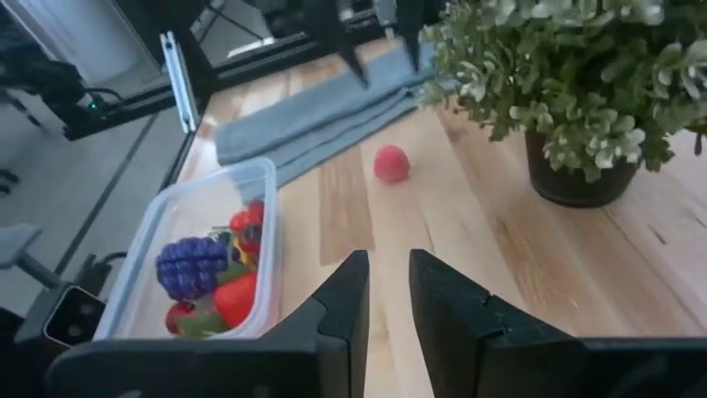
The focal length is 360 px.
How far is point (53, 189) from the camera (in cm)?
249.8
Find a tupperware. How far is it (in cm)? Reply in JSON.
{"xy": [177, 217], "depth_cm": 32.8}
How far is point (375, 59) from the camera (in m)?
0.486
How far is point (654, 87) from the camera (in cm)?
13.3
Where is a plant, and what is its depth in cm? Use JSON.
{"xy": [563, 76], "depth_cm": 16.2}
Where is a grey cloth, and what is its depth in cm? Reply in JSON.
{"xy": [319, 123], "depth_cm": 42.5}
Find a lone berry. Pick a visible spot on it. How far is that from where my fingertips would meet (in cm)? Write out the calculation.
Where the fingertips would meet: at (389, 263), depth ≈ 10.9 cm
Lone berry: at (391, 165), depth ≈ 31.7 cm
Ahead = object depth − fingertip depth = 31.7 − 10.9 = 20.8 cm
Right of the fingertips ≈ 2.2 cm
Down from the fingertips ≈ -5.1 cm
Straight-line distance = √(ahead² + right² + down²) = √(20.8² + 2.2² + (-5.1)²) = 21.5 cm
